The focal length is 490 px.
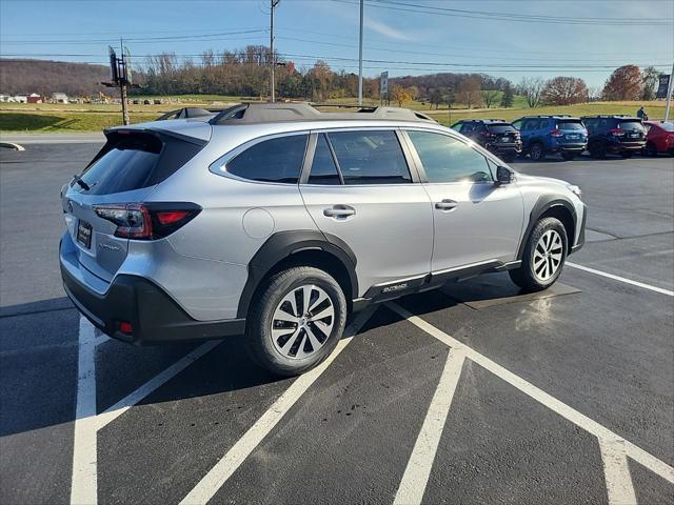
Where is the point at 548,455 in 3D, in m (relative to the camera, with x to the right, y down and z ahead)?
(1.16, 1.12, 2.68)

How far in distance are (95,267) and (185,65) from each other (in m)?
84.4

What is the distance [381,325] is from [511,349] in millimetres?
1110

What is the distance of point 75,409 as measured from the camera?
3086 mm

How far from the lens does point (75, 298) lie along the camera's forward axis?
11.0ft

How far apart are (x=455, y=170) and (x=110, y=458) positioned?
3380mm

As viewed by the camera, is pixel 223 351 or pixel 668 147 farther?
pixel 668 147

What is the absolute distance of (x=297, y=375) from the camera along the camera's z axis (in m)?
3.49

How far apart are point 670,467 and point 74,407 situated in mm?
3505

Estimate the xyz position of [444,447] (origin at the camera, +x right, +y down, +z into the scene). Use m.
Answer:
(0.61, 1.10, 2.74)

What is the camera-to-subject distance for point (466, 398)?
3219 millimetres

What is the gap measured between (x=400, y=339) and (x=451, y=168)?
156 centimetres

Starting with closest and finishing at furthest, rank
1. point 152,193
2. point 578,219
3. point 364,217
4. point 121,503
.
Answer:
point 121,503 < point 152,193 < point 364,217 < point 578,219

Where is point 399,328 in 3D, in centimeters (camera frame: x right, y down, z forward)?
(55, 67, 430)

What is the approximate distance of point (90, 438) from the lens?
9.21ft

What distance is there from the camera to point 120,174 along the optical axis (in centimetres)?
315

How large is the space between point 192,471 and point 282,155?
2017 mm

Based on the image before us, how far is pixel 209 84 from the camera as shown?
67062 millimetres

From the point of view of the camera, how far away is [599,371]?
3.59 m

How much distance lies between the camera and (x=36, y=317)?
14.7 feet

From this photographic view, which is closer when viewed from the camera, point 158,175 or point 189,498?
point 189,498

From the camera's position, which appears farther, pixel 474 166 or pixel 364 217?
pixel 474 166

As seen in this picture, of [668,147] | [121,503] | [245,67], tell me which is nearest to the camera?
[121,503]
